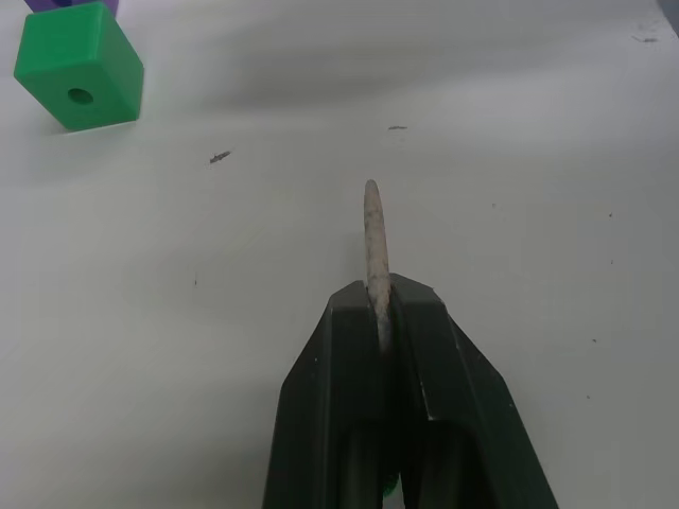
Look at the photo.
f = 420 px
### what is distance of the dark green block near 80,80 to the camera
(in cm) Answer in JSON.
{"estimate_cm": 13.8}

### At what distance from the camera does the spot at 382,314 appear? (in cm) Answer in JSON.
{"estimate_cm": 8.3}

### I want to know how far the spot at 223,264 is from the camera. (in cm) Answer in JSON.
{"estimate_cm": 12.6}

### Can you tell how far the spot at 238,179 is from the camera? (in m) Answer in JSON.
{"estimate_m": 0.139}

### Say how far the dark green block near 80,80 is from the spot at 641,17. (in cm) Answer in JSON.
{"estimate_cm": 20.3}

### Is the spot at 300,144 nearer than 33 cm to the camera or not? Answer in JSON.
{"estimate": true}

